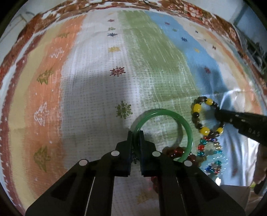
Could you check which is nearer to the camera, the spot at 110,122 or the spot at 123,62?
Answer:
the spot at 110,122
What's the camera depth reading for the spot at 155,116? Report lengths in cm.
Answer:
12.7 cm
Is the spot at 205,87 farther from the camera than the spot at 108,141, or is it the other way around?
Answer:
the spot at 205,87
Could you figure out which of the spot at 49,86 and the spot at 55,165 is farther away?
Answer:
the spot at 49,86
